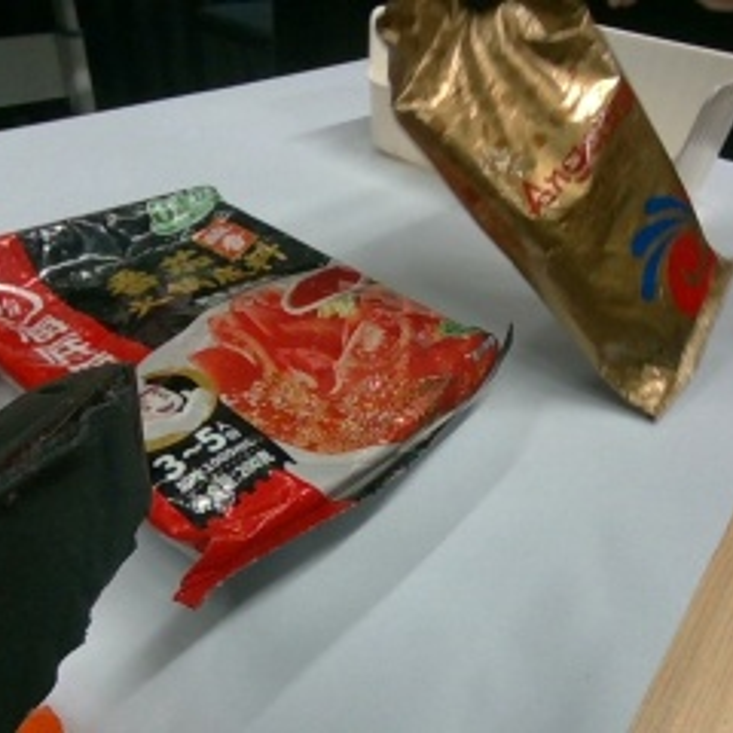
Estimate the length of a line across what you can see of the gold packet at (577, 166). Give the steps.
True size ≈ 7.3 cm
Endpoints: (490, 234), (645, 114)
Size in the image = √((645 - 490)² + (234 - 114)²) = 196 px
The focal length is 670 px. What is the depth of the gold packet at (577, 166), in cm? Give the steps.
Distance from the camera = focal length × true size / size in the image = 670 × 7.3 / 196 = 25.0 cm
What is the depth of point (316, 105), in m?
0.569
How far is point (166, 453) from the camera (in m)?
0.183
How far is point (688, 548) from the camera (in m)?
0.219
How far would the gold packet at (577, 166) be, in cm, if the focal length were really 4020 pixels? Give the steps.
Distance from the camera = focal length × true size / size in the image = 4020 × 7.3 / 196 = 149.7 cm
